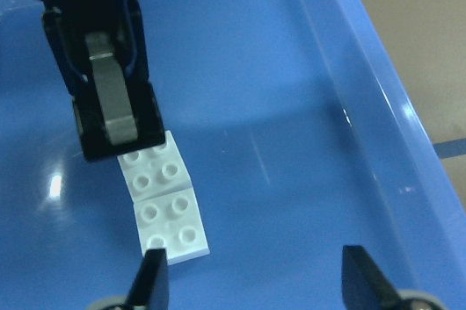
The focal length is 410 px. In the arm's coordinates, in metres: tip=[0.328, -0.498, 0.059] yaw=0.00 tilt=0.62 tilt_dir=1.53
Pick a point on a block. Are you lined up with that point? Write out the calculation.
Block: pixel (167, 219)
Where the gripper would land, going straight down: (244, 286)
Gap right in the picture ≈ -0.039 m
Gap up in the picture ≈ 0.030 m
Picture right, in the arm's axes = (cos(yaw), sin(yaw)) = (cos(0.00), sin(0.00)) = (1.000, 0.000)
Picture up, in the arm's axes = (-sin(yaw), cos(yaw)) = (0.000, 1.000)
Move = gap right × picture right + gap up × picture up = -0.039 × (1.000, 0.000) + 0.030 × (0.000, 1.000) = (-0.039, 0.030) m
New position = tip + move = (0.328, -0.498) + (-0.039, 0.030) = (0.289, -0.468) m
Length of the move = √((-0.039)² + 0.030²) = 0.049 m
Lined up (within 0.02 m)? 0.049 ≥ 0.02, so no
